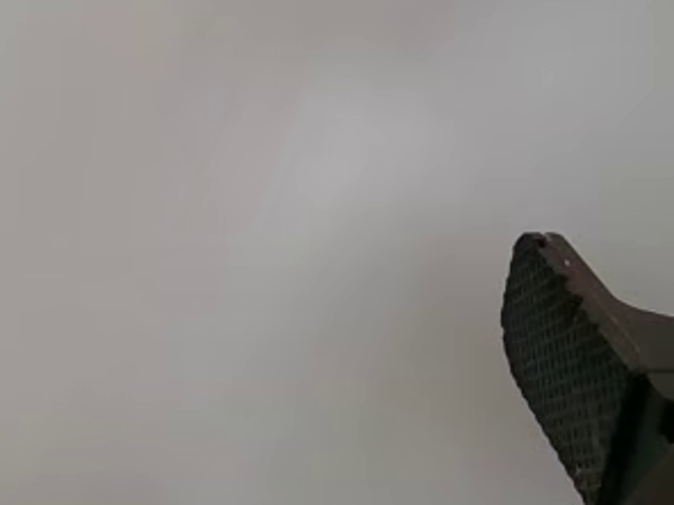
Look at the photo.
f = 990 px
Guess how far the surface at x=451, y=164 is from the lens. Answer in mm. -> Measured from the camera, the surface at x=451, y=164 is 542 mm away.
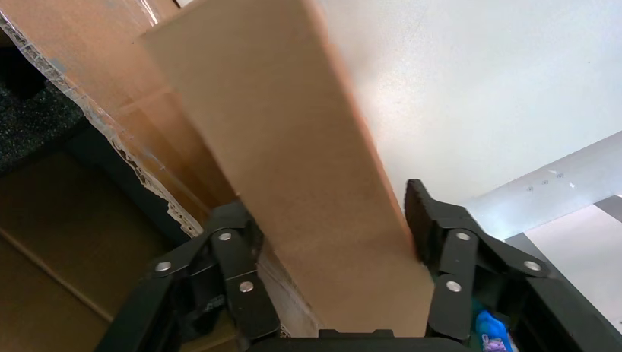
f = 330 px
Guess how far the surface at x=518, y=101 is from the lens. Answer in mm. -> Measured from the camera, the surface at x=518, y=101 is 386 mm away.
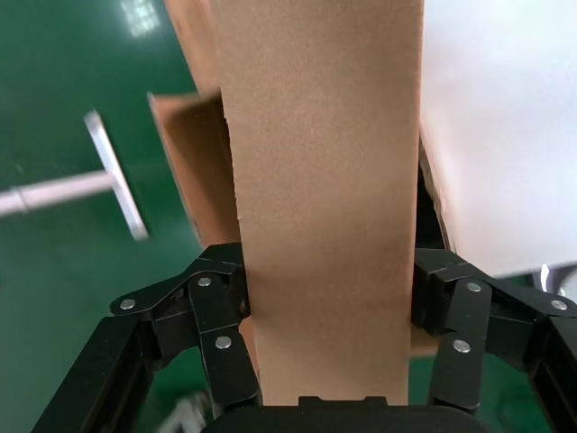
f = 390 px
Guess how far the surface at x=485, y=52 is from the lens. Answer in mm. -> Measured from the camera, the surface at x=485, y=52 is 561 mm away.
